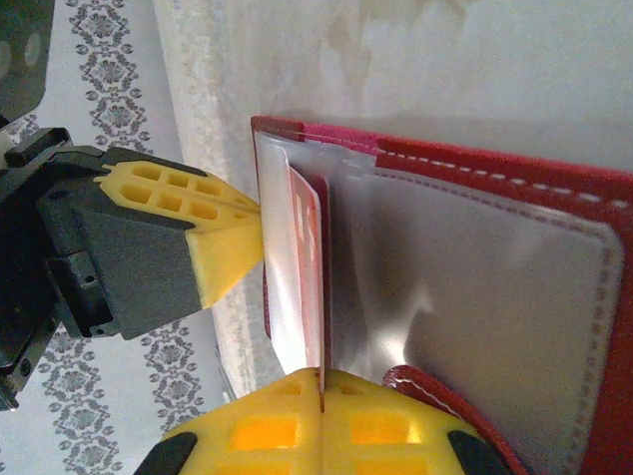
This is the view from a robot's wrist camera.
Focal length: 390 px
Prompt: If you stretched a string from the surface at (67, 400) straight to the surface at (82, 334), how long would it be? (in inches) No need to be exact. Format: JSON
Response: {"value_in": 21}

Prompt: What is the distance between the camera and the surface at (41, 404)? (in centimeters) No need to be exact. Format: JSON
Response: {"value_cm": 54}

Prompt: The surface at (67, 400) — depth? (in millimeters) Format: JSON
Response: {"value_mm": 554}

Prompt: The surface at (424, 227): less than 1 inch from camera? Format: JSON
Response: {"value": false}

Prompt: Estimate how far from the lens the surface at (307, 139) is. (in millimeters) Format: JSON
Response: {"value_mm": 113}

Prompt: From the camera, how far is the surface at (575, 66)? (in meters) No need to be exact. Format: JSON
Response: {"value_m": 0.05}

